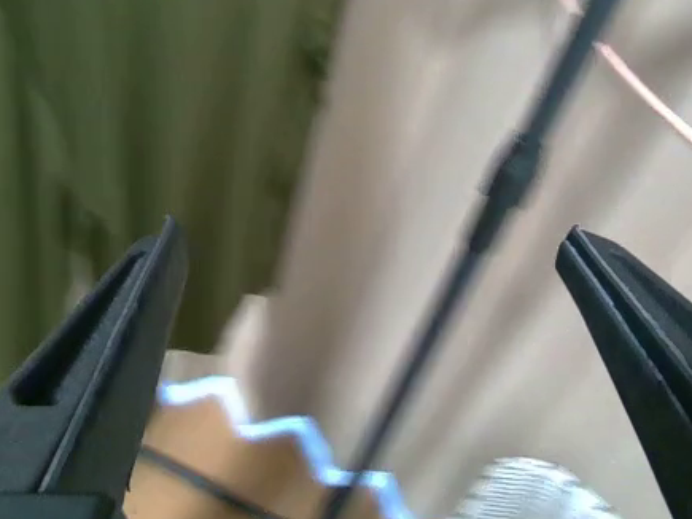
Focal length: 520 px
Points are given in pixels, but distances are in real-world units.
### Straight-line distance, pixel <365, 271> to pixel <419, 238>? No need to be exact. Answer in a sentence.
The straight-line distance between pixel <365, 271> and pixel <419, 238> is 0.09 m.

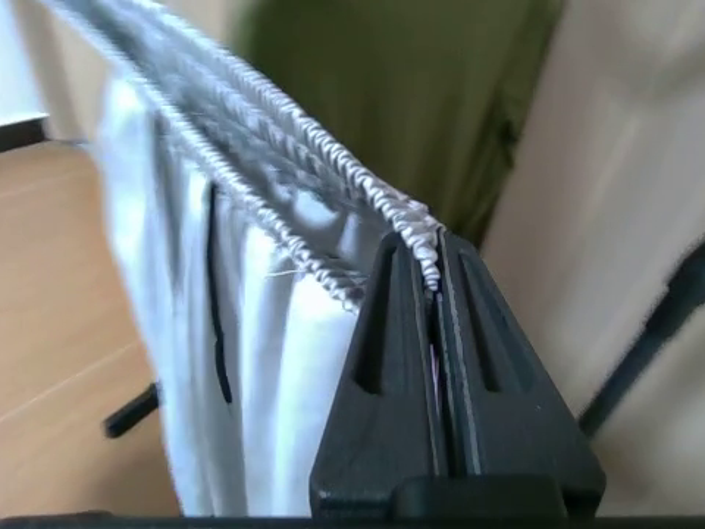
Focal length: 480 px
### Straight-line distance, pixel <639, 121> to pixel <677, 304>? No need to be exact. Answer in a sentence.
The straight-line distance between pixel <639, 121> and pixel <677, 304> is 0.23 m.

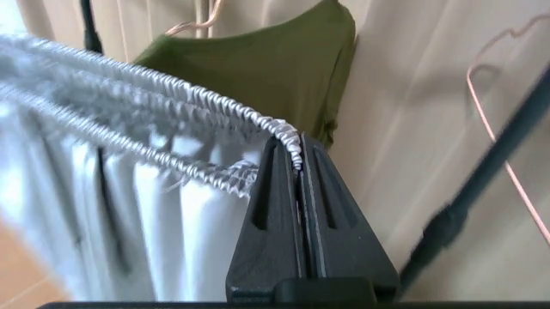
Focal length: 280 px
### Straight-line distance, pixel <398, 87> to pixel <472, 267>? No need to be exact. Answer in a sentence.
The straight-line distance between pixel <398, 87> and pixel <472, 267> is 0.40 m.

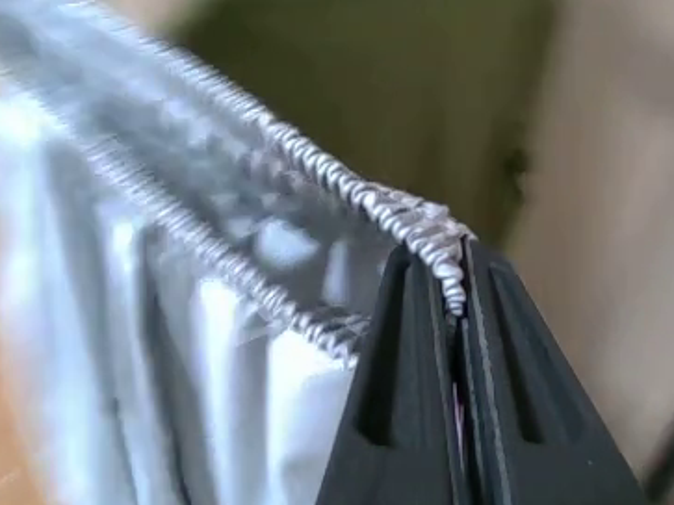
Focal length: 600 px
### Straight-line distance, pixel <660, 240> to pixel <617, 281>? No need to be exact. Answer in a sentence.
The straight-line distance between pixel <660, 240> and pixel <617, 281> is 0.06 m.

